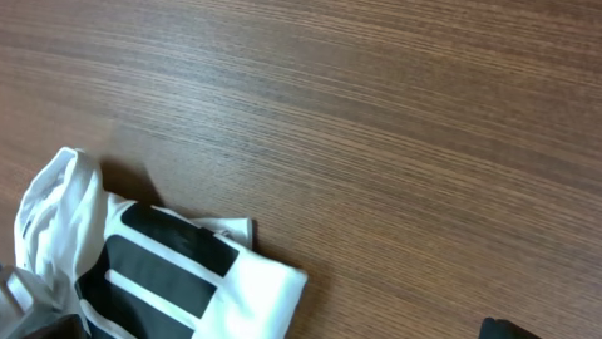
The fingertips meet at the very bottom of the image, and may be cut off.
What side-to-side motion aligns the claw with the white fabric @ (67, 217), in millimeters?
160 millimetres left
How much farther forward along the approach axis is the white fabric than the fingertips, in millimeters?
179 millimetres
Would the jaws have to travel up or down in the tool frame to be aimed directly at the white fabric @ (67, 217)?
down
